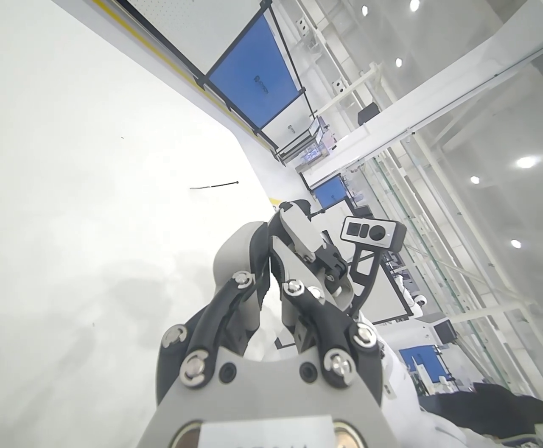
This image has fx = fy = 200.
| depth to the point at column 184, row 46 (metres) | 1.6 |
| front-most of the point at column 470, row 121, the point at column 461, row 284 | point at column 470, row 121 |
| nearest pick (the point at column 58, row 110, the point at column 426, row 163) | point at column 58, row 110 |
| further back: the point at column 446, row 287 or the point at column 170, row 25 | point at column 446, row 287 |
